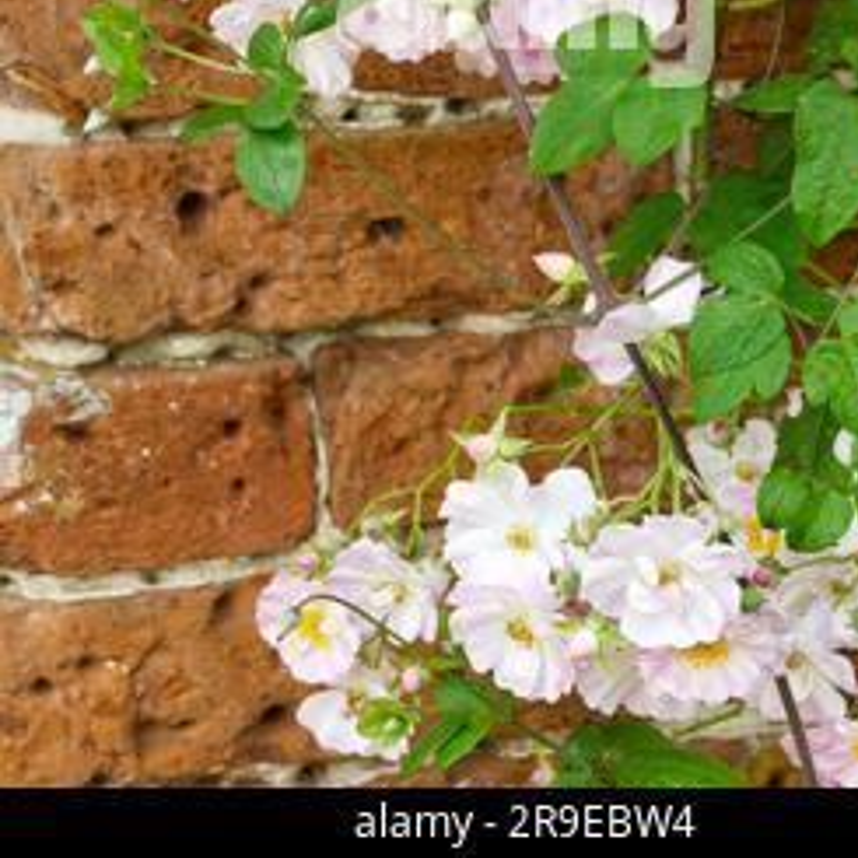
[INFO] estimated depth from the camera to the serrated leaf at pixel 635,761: 4 ft
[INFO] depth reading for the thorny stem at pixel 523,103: 4 ft
